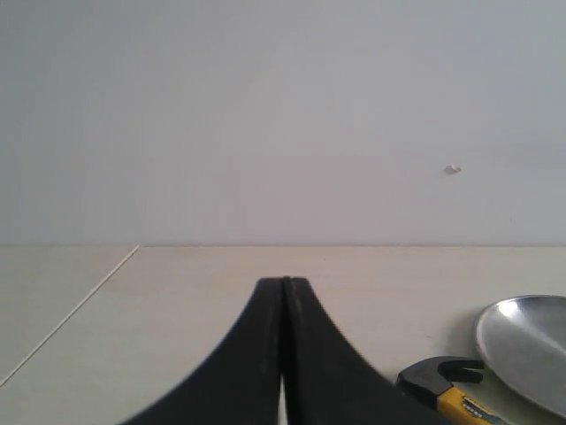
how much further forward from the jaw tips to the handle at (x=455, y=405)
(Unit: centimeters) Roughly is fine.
Approximately 18 cm.
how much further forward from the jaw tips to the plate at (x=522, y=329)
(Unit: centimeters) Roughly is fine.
Approximately 29 cm.
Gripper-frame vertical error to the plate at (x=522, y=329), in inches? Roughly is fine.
Down 9 in.
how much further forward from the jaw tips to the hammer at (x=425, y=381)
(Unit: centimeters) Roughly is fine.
Approximately 20 cm.
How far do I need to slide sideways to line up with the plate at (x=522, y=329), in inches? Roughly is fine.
Right 10 in.
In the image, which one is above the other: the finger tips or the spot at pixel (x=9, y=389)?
The finger tips.
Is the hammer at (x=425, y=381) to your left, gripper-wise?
No.
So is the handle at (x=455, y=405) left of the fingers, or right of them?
Right.
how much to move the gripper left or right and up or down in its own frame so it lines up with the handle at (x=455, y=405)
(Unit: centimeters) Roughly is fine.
Right 14 cm, down 22 cm.
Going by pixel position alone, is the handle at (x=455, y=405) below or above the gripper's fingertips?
Below.
